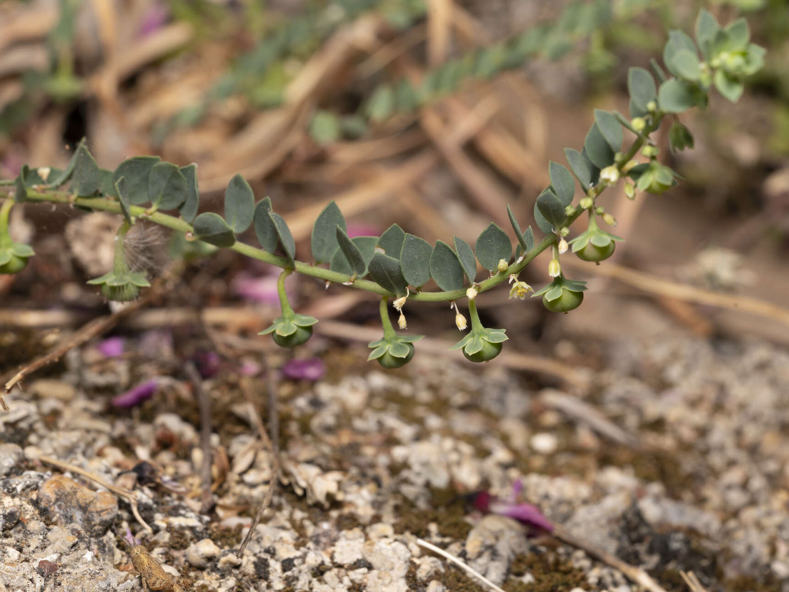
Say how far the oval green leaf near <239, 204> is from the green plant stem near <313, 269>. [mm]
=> 8 mm.
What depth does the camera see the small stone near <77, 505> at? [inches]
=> 3.2 in.
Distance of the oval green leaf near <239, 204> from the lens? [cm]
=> 8.0 cm.
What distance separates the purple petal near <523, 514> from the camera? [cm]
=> 9.3 cm.
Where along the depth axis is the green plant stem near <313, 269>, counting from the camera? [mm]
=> 77 mm.
